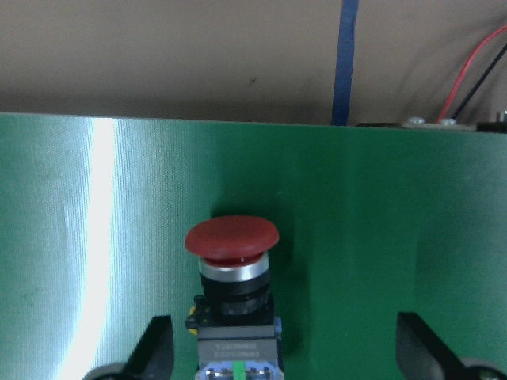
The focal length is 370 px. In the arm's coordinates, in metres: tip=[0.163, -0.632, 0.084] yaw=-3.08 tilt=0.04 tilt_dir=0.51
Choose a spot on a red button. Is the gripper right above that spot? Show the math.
Red button: pixel (234, 241)
Where the gripper would land: (283, 325)
Error right in the image ≈ -0.018 m
Error up in the image ≈ 0.041 m
Image right, in the arm's axes = (cos(yaw), sin(yaw)) = (cos(-3.08), sin(-3.08)) = (-0.998, -0.062)
Image up, in the arm's axes = (-sin(yaw), cos(yaw)) = (0.062, -0.998)
Move = error right · image right + error up · image up = -0.018 · (-0.998, -0.062) + 0.041 · (0.062, -0.998) = (0.021, -0.040) m
Target = tip + move = (0.163, -0.632) + (0.021, -0.040) = (0.184, -0.672) m
Length of the move = √(0.021² + (-0.040)²) = 0.045 m
Lined up (within 0.02 m)? 0.045 ≥ 0.02, so no
